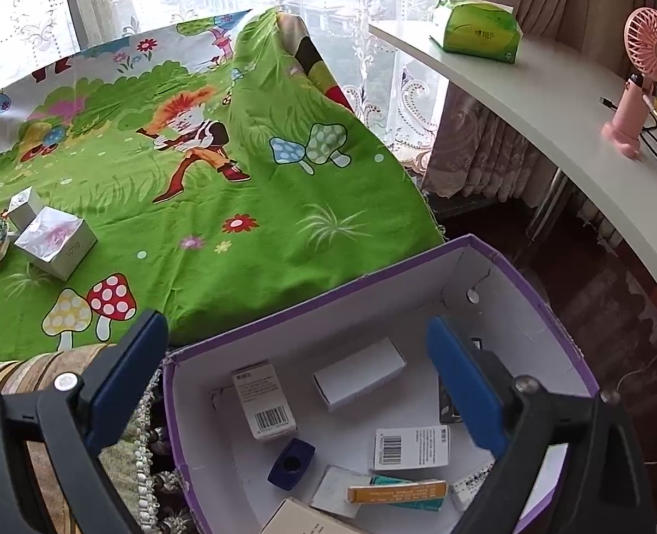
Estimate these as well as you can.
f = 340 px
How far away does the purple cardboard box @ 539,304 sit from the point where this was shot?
26.2 centimetres

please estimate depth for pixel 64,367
17.3 centimetres

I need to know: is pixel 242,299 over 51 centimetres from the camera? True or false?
false

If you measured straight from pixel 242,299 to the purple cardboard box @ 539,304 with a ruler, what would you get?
26.2 centimetres

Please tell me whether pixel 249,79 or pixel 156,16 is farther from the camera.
pixel 156,16

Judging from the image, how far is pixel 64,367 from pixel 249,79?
42.5 centimetres

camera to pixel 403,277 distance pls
30.3 centimetres

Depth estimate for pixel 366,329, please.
35.1 centimetres

